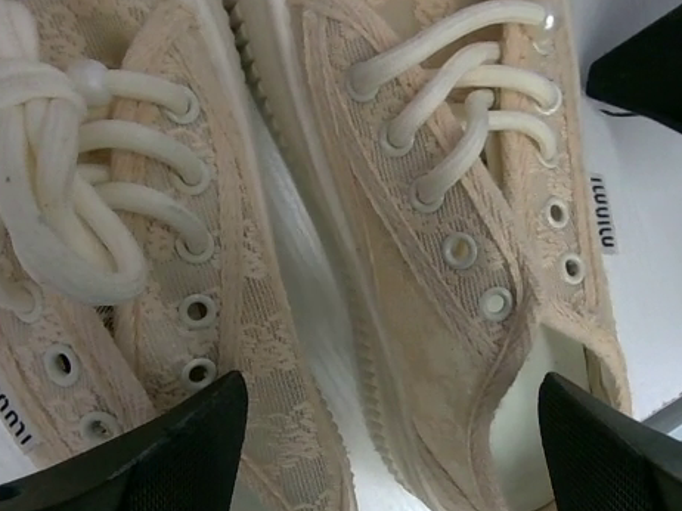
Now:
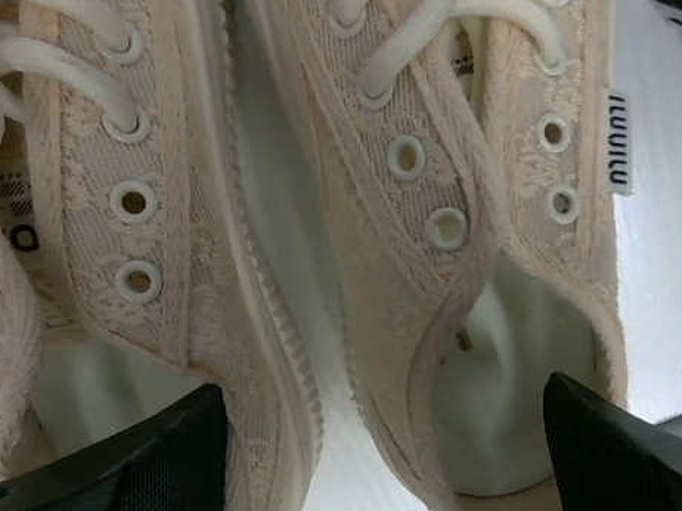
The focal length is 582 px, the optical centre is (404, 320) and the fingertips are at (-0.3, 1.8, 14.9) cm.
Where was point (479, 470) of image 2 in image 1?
[524, 493]
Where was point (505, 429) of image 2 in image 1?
[525, 455]
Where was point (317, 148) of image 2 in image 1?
[370, 245]
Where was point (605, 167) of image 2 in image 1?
[597, 235]
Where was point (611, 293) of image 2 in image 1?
[613, 332]
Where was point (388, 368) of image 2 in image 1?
[450, 423]
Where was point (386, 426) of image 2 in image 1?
[445, 471]
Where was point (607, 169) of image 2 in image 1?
[599, 236]
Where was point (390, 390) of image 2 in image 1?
[452, 441]
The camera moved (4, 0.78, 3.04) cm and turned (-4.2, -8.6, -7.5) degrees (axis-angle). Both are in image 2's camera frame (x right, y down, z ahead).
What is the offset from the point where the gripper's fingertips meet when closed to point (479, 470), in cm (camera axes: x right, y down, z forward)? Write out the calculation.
Match in image 1: (524, 493)
Lens distortion: small
Corrected for the turn = (524, 493) rotated by (4.2, 8.6, 7.5) degrees = (593, 474)
Parallax in x = 593 − 479 = 114 px
Pixels from centre = 593 − 404 = 189 px
Depth = (focal length × move right − pixels from centre × move ahead) / parallax = (582 × 4 − 189 × 3.04) / 114 = (2328 − 574.56) / 114 = 1753.44 / 114 = 15.4 cm
Right of the camera = (x − centre x) × depth / focal length = (479 − 404) × 15.4 / 582 = 2.0 cm
Down from the camera = (y − centre y) × depth / focal length = (470 − 320) × 15.4 / 582 = 4.0 cm
From the fingertips = (right, down, depth) − fingertips = (2.0, 4.0, 15.4) − (-0.3, 1.8, 14.9) = (2.3, 2.2, 0.5) cm
Is that point where the fingertips would close? maybe
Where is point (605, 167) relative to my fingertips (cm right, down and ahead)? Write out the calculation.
Match in image 1: (597, 235)
Lens distortion: small
Corrected for the turn = (597, 235) rotated by (4.2, 8.6, 7.5) degrees = (716, 218)
Parallax in x = 716 − 605 = 111 px
Pixels from centre = 716 − 404 = 312 px
Depth = (focal length × move right − pixels from centre × move ahead) / parallax = (582 × 4 − 312 × 3.04) / 111 = (2328 − 948.48) / 111 = 1379.52 / 111 = 12.4 cm
Right of the camera = (x − centre x) × depth / focal length = (605 − 404) × 12.4 / 582 = 4.3 cm
Down from the camera = (y − centre y) × depth / focal length = (167 − 320) × 12.4 / 582 = -3.3 cm
From the fingertips = (right, down, depth) − fingertips = (4.3, -3.3, 12.4) − (-0.3, 1.8, 14.9) = (4.6, -5.1, -2.5) cm
Is that point where the fingertips would close? no
